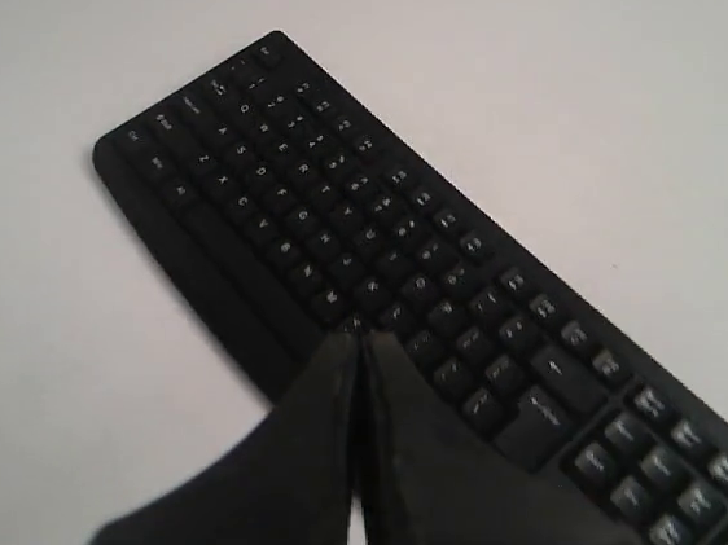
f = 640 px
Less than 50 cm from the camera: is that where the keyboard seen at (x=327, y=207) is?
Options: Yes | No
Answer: Yes
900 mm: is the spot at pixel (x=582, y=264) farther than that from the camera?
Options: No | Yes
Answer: No
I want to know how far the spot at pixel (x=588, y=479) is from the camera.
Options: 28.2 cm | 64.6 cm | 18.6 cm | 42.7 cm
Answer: 28.2 cm
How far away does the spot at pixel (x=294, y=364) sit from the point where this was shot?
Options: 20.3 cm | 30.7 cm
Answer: 30.7 cm
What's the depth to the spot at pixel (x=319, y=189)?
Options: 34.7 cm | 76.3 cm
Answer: 34.7 cm
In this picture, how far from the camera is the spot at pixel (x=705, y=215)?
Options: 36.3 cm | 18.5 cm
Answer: 36.3 cm
